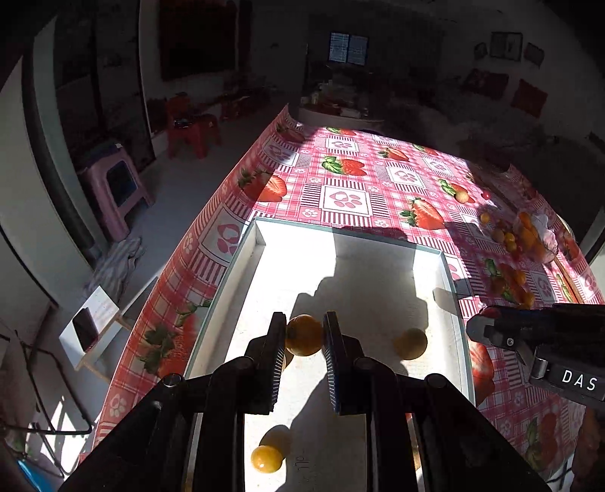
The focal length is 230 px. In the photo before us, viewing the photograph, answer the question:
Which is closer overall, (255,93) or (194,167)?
(194,167)

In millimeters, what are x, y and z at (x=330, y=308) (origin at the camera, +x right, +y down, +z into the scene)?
(23, 45, 206)

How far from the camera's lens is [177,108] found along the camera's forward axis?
147.1 cm

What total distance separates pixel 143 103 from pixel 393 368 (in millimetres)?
2078

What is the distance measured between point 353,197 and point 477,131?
1.610 m

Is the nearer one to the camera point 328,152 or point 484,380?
point 484,380

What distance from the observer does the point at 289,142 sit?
0.461m

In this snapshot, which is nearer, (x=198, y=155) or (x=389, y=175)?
(x=389, y=175)

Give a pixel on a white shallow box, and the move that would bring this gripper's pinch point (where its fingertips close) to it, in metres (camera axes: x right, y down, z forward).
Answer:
(260,242), offset (-0.048, -0.052, 0.122)

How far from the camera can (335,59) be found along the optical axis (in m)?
2.320

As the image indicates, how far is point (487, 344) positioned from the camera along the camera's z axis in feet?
0.358

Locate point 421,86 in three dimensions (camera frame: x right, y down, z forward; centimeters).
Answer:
(148.0, -218.0, 209.5)

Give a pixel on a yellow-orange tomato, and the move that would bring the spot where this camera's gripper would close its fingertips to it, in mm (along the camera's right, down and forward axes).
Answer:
[304, 335], offset (0, 7, -10)

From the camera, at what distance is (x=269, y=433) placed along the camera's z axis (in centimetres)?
12.9

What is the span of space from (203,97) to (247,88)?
1036 mm

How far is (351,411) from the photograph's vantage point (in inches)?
2.54

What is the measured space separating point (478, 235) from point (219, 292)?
1.265ft

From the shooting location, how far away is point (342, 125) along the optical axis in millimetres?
1484

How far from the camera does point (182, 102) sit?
4.907 ft
